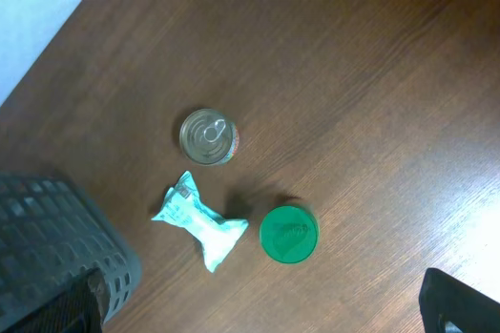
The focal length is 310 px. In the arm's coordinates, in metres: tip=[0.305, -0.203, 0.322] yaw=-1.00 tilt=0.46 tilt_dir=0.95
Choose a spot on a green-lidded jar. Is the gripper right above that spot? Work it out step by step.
Green-lidded jar: pixel (290, 223)
Where the gripper would land: (310, 196)
Error right in the image: about -0.019 m
Error up in the image: about -0.024 m
Image right, in the arm's axes = (cos(yaw), sin(yaw)) = (cos(-1.00), sin(-1.00)) = (0.540, -0.841)
Image up, in the arm's axes = (-sin(yaw), cos(yaw)) = (0.841, 0.540)
Move = error right * image right + error up * image up = -0.019 * (0.540, -0.841) + (-0.024) * (0.841, 0.540) = (-0.030, 0.003) m
New position = tip + move = (0.305, -0.203) + (-0.030, 0.003) = (0.275, -0.200) m
Distance to move = sqrt((-0.030)^2 + 0.003^2) = 0.030 m
Lined up (within 0.02 m)? 0.030 >= 0.02, so no
